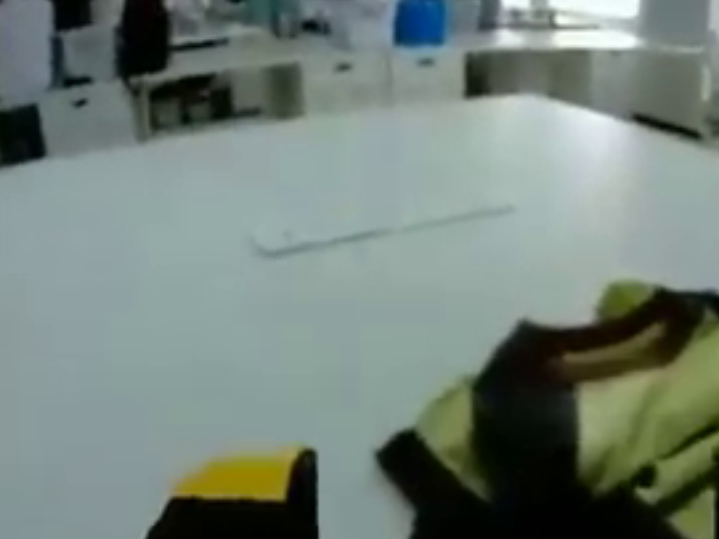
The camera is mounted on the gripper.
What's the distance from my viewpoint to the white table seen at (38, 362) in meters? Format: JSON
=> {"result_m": 0.413}
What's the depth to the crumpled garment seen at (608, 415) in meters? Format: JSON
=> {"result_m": 0.264}
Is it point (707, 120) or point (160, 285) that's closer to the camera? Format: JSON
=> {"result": "point (160, 285)"}
